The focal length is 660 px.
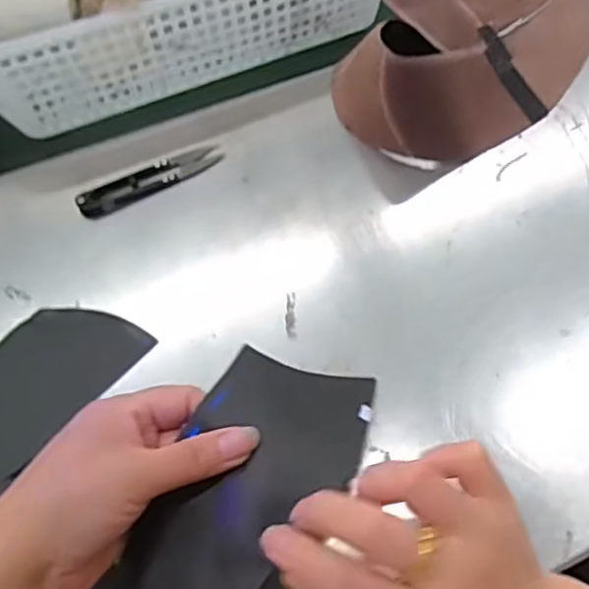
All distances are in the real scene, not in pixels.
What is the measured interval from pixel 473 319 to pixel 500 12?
269 millimetres

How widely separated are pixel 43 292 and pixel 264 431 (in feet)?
0.656

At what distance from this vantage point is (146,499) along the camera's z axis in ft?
0.994

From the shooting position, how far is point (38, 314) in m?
0.441

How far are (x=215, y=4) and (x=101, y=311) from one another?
238 millimetres

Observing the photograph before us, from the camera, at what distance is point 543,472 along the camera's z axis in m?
0.356

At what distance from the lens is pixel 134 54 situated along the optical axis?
501 mm

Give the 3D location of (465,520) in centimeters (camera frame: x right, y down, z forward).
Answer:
(6.9, 9.1, 26.0)

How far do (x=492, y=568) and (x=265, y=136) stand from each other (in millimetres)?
347

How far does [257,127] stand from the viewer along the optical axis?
0.502m

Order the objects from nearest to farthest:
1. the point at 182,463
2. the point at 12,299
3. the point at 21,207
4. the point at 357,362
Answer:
the point at 182,463, the point at 357,362, the point at 12,299, the point at 21,207

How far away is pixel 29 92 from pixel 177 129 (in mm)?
102

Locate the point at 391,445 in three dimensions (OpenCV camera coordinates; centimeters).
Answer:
(5.6, 8.6, 37.1)

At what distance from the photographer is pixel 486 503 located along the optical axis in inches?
10.45

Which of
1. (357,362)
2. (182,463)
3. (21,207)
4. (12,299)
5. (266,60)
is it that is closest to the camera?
(182,463)

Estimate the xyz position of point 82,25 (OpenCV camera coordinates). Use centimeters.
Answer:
(-14.2, -18.4, 46.5)

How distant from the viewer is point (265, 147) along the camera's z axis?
0.492 m

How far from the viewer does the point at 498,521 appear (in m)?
0.265

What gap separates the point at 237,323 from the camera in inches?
16.52

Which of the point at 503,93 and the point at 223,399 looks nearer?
the point at 223,399

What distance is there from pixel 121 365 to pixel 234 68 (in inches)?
11.49

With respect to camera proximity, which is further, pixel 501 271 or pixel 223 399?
pixel 501 271
